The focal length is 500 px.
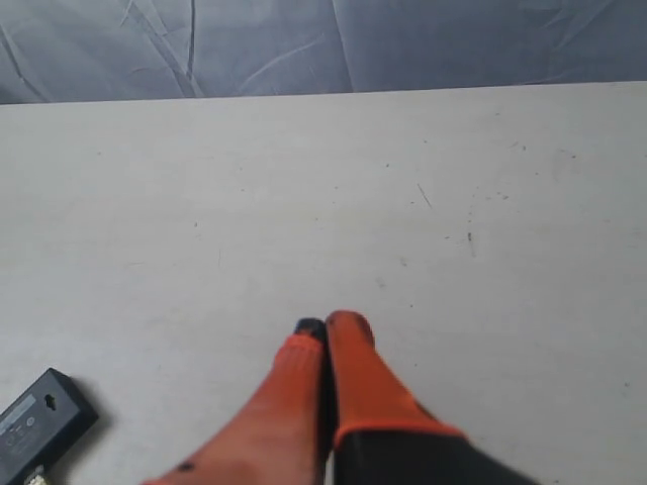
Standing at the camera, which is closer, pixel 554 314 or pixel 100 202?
pixel 554 314

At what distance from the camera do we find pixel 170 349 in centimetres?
41.3

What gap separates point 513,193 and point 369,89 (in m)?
0.308

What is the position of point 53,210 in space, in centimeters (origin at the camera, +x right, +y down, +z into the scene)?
(-28.6, -1.2, 53.5)

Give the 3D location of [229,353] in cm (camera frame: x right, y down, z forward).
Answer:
(-7.4, 10.5, 39.9)

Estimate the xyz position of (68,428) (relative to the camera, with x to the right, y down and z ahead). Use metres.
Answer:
(-0.186, 0.152, 0.369)

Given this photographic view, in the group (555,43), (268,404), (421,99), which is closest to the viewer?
(268,404)

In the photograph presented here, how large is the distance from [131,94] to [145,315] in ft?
1.600

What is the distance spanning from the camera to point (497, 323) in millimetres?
368

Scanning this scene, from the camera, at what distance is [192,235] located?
1.559ft

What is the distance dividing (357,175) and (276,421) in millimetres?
408

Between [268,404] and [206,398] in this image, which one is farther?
[206,398]

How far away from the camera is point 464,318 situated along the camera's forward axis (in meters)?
0.375

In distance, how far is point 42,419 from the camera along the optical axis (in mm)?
371

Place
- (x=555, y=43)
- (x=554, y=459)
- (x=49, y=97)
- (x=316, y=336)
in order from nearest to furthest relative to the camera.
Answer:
(x=316, y=336) → (x=554, y=459) → (x=555, y=43) → (x=49, y=97)

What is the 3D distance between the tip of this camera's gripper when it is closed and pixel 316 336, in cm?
1.9

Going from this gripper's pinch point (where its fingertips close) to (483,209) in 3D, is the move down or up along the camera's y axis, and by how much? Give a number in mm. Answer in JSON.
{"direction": "up", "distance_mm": 44}

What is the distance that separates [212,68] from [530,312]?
548 millimetres

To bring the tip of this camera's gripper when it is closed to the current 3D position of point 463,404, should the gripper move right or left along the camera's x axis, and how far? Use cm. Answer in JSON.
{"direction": "right", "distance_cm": 9.5}

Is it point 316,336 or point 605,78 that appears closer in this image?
point 316,336

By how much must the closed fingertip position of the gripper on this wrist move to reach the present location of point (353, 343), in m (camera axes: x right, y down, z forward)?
(0.005, -0.009, -0.019)

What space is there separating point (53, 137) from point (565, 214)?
567mm

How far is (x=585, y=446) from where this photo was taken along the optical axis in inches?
12.35

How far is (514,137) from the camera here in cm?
45.9

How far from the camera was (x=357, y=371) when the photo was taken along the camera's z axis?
0.293 feet

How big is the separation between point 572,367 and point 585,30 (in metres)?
0.385

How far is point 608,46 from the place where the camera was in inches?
21.79
